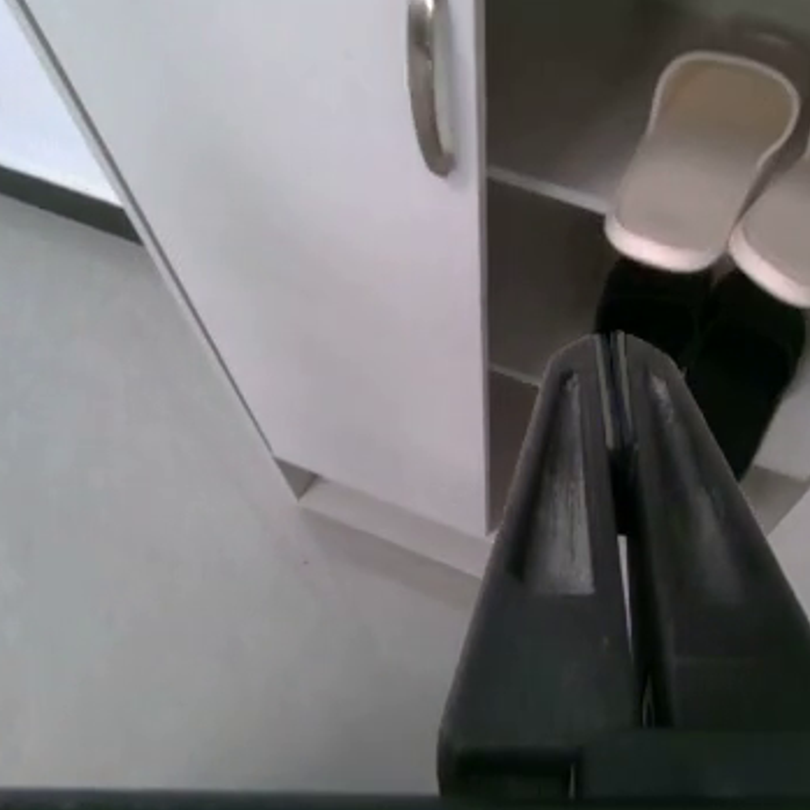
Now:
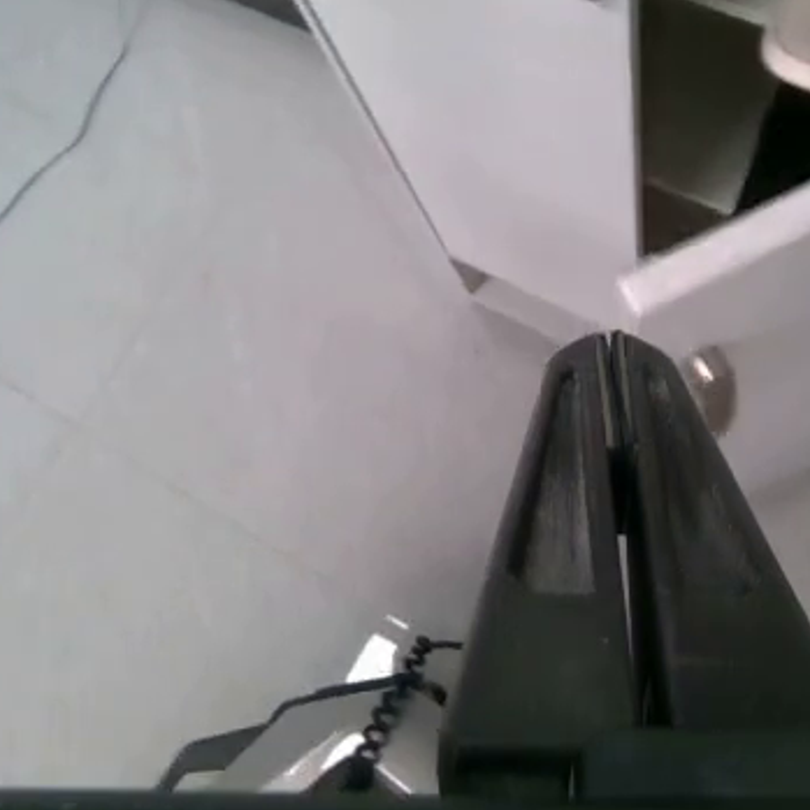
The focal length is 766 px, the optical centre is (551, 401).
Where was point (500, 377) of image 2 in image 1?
[331, 588]
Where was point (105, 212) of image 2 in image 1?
out of view
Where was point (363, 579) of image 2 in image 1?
out of view
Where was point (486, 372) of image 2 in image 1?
[314, 584]
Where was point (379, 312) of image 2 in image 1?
[189, 524]
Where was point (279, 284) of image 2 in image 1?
[66, 498]
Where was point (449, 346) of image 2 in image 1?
[271, 558]
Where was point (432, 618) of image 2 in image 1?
out of view
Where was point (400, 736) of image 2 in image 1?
out of view
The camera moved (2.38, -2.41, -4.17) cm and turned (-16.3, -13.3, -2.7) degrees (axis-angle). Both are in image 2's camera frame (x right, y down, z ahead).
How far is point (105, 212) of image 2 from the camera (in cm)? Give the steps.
Match in image 1: out of view, so can't triangulate
Depth by eye: about 123.7 cm
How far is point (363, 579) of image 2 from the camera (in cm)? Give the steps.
Match in image 1: out of view, so can't triangulate
Depth by eye: about 105.3 cm
